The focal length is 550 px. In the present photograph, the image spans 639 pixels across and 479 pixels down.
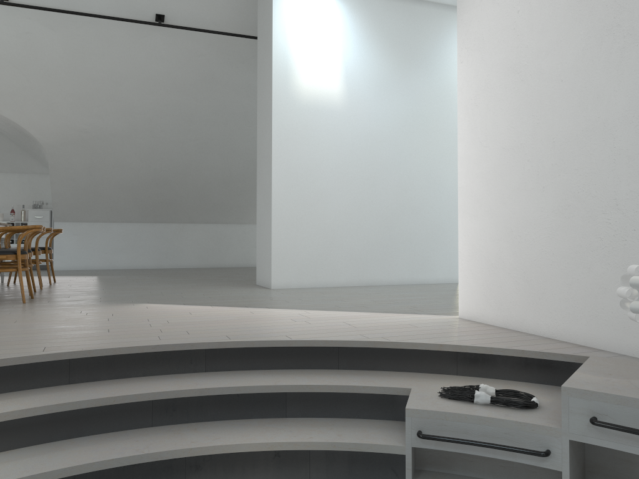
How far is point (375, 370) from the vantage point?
3.25m

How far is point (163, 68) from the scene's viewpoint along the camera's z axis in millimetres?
8242

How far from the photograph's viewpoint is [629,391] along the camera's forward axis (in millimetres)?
2178

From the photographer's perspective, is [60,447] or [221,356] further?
[221,356]

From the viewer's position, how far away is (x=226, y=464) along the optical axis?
2.54 m

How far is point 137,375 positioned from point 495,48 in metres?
3.15

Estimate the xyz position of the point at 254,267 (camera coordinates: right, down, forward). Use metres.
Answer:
(-1.33, 0.93, 11.39)

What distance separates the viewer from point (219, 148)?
978cm

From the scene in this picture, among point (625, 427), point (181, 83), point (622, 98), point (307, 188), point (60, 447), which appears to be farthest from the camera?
point (181, 83)

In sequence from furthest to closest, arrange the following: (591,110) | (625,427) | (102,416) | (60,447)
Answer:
(591,110)
(102,416)
(60,447)
(625,427)

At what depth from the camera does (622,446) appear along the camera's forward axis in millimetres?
2124

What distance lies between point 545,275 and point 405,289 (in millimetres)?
3281

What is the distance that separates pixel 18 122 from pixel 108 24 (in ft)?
7.53

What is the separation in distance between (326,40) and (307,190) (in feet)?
6.27

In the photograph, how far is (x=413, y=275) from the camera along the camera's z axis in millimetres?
7315

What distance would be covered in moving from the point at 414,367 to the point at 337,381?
1.61 ft

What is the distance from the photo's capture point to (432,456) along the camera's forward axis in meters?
2.67

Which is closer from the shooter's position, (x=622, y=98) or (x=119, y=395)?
(x=119, y=395)

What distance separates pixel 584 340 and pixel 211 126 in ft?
24.3

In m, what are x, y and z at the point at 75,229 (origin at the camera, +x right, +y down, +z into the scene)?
(-4.64, 0.12, 10.51)

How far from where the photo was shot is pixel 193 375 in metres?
3.12

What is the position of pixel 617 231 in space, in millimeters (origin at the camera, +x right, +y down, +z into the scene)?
(1578, 47, 2930)
